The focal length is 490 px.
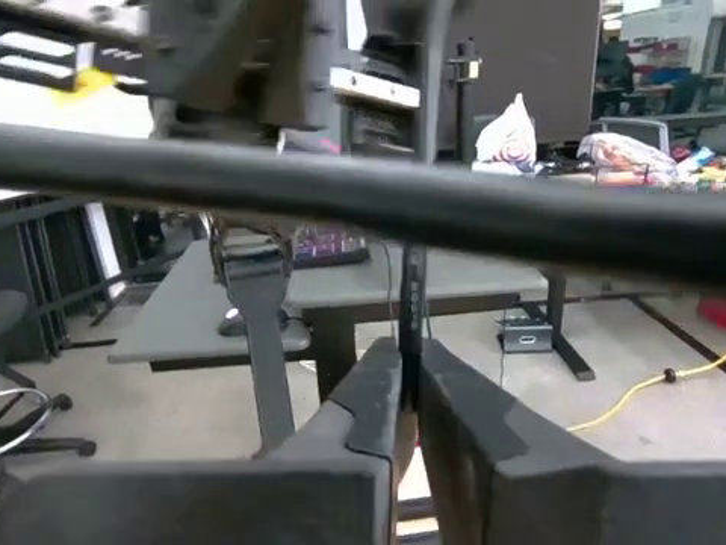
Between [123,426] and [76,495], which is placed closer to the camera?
[76,495]

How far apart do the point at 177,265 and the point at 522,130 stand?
8.003 feet

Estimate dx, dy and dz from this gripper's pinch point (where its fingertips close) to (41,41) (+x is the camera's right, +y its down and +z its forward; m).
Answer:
(-0.128, -0.102, 0.066)

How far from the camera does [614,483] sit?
35mm

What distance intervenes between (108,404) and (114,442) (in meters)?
0.291

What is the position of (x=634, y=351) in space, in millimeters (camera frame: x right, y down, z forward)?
(1328, 389, 2372)

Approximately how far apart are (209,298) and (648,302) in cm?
268.6

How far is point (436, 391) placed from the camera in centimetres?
8.1

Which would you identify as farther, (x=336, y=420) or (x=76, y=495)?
(x=336, y=420)

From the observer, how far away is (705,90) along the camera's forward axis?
3338mm

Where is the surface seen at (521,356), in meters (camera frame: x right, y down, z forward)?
(0.782, 0.416, 2.412)

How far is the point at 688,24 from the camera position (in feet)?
10.452

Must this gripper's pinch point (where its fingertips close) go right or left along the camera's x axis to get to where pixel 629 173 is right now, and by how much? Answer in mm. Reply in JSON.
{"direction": "right", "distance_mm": 1136}

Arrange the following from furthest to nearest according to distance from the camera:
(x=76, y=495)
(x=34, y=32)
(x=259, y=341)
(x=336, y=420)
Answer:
(x=259, y=341) > (x=34, y=32) > (x=336, y=420) > (x=76, y=495)

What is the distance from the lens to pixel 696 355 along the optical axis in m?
2.307

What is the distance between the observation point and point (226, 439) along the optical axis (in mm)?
1918

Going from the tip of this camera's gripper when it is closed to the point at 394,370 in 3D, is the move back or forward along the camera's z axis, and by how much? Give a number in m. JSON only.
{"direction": "back", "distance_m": 0.022}

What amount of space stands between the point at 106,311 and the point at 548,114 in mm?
3050

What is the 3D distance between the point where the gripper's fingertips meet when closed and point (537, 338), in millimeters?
2526

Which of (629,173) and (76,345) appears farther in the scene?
(76,345)

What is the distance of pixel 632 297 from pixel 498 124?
1324 mm

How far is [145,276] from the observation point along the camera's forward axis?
3.187 meters

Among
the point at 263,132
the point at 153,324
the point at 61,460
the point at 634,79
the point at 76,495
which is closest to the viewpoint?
the point at 76,495

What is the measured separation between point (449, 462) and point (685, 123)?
13.267 ft

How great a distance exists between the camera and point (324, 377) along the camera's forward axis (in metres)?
0.916

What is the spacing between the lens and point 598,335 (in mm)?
2541

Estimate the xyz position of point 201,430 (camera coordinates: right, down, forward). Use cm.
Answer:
(-65.9, 64.6, 198.5)
